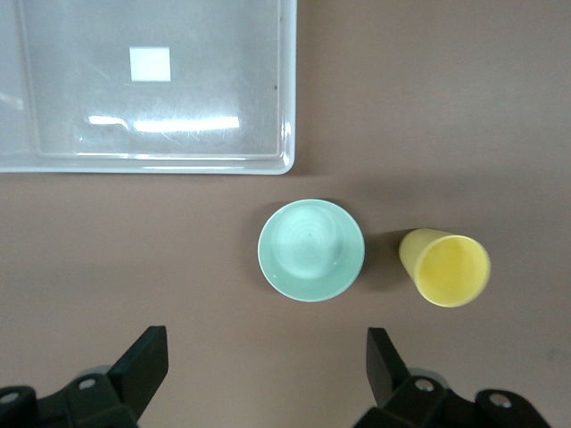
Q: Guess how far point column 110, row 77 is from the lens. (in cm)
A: 39.4 centimeters
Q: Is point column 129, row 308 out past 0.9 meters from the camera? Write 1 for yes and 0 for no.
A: 0
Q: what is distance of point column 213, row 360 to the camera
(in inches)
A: 17.8 inches
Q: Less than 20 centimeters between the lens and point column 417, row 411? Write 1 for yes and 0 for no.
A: 1
